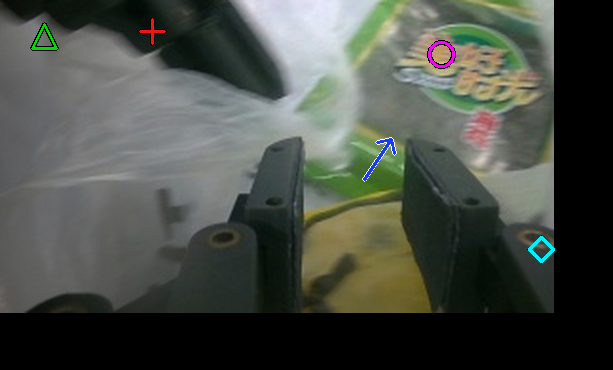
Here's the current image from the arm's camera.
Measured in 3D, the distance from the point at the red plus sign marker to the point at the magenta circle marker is 11.8 centimeters.
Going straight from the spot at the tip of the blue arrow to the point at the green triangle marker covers 19.5 centimeters.
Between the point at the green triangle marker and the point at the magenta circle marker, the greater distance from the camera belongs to the point at the green triangle marker.
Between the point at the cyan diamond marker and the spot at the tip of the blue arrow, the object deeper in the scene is the spot at the tip of the blue arrow.
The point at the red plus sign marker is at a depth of 11.5 centimeters.
